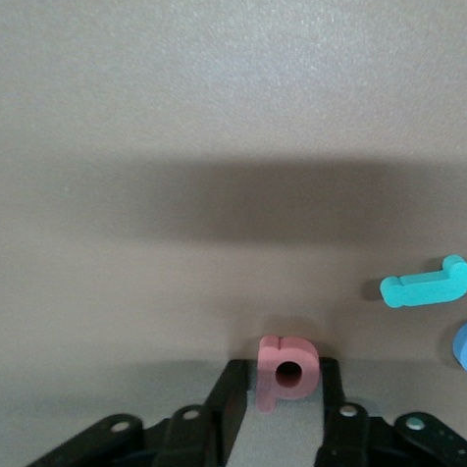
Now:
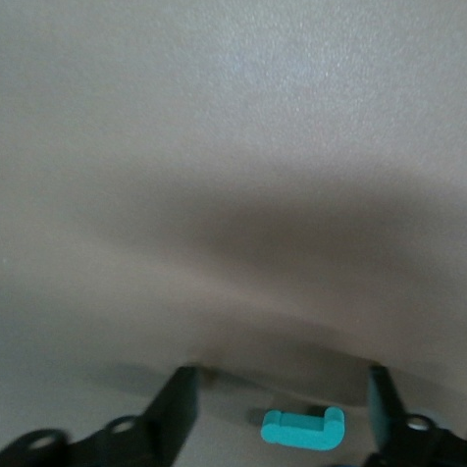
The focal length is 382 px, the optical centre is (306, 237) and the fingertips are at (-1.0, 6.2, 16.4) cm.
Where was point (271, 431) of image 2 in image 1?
[395, 292]
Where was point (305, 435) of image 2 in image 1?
[431, 287]
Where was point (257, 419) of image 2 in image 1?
[374, 293]
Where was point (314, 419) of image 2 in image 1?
[434, 273]
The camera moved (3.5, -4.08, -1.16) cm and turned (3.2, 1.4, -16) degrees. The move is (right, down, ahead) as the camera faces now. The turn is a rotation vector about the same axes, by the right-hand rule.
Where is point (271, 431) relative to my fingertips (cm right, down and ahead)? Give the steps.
In image 1: (395, 292)
Lens distortion: small
With the camera's turn undone = (395, 292) rotated by (-3.2, -1.4, 16) degrees = (365, 335)
Shift in y = 335 − 431 = -96 px
Pixels from centre = 335 − 237 = 98 px
Depth = (focal length × move down − pixels from centre × move ahead) ÷ shift = (382 × (-4.08) − 98 × (-1.16)) ÷ (-96) = (-1558.56 − (-113.68)) ÷ (-96) = -1444.88 ÷ (-96) = 15.1 cm
Right of the camera = (x − centre x) × depth ÷ focal length = (271 − 306) × 15.1 ÷ 382 = -1.4 cm
Down from the camera = (y − centre y) × depth ÷ focal length = (431 − 237) × 15.1 ÷ 382 = 7.7 cm
From the fingertips = (right, down, depth) − fingertips = (-1.4, 7.7, 15.1) − (-1.0, 6.2, 16.4) = (-0.4, 1.5, -1.3) cm
If I closed now, would that point be between the fingertips? maybe
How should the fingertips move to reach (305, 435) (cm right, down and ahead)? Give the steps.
In image 1: (431, 287)
Lens distortion: small
With the camera's turn undone = (431, 287) rotated by (-3.2, -1.4, 16) degrees = (401, 340)
Shift in x = 401 − 305 = 96 px
Pixels from centre = 401 − 306 = 95 px
Depth = (focal length × move right − pixels from centre × move ahead) ÷ shift = (382 × 3.5 − 95 × (-1.16)) ÷ 96 = (1337 − (-110.2)) ÷ 96 = 1447.2 ÷ 96 = 15.1 cm
Right of the camera = (x − centre x) × depth ÷ focal length = (305 − 306) × 15.1 ÷ 382 = 0.0 cm
Down from the camera = (y − centre y) × depth ÷ focal length = (435 − 237) × 15.1 ÷ 382 = 7.8 cm
From the fingertips = (right, down, depth) − fingertips = (0.0, 7.8, 15.1) − (-1.0, 6.2, 16.4) = (1.0, 1.6, -1.3) cm
If I closed now, would that point be between the fingertips? maybe
